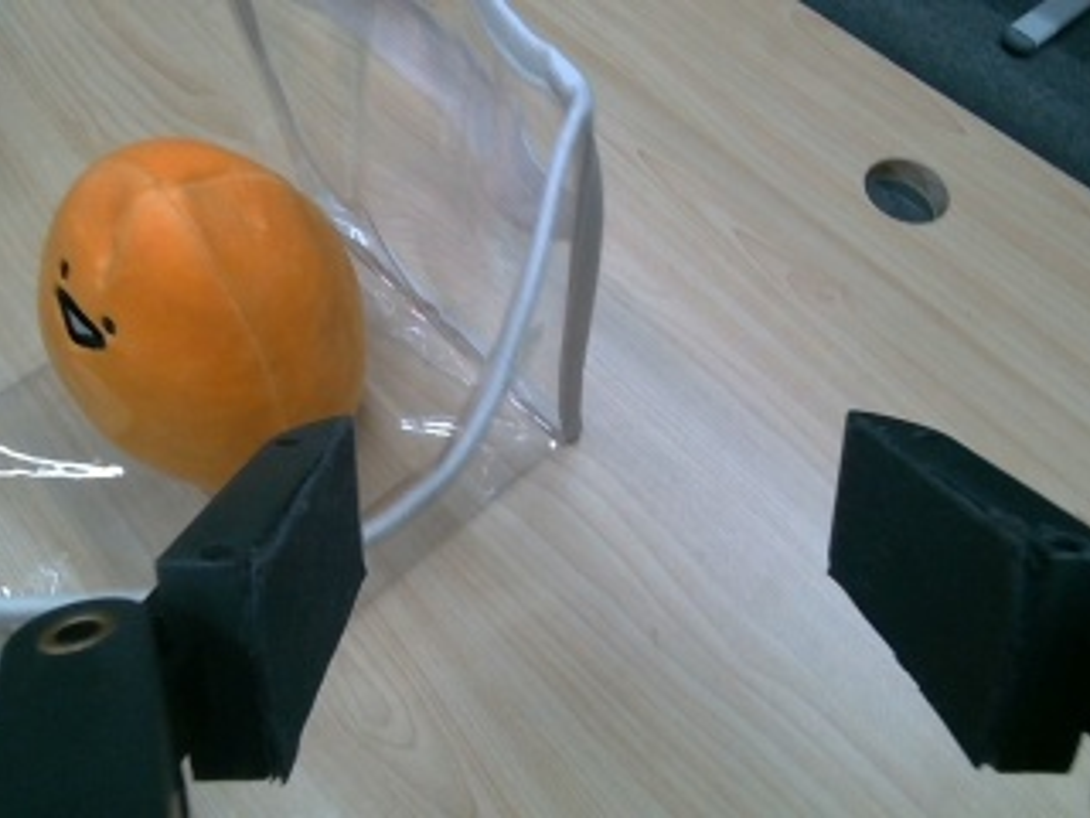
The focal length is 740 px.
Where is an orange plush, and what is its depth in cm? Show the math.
Location: (202, 318)
Edges: (61, 379), (331, 226)
Size in the image = √((331 − 61)² + (379 − 226)²) = 310 px
True size ≈ 10.8 cm
Depth = focal length × true size ÷ size in the image = 740 × 10.8 ÷ 310 = 25.8 cm
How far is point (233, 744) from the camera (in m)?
0.070
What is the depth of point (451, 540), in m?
0.329
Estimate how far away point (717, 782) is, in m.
0.292
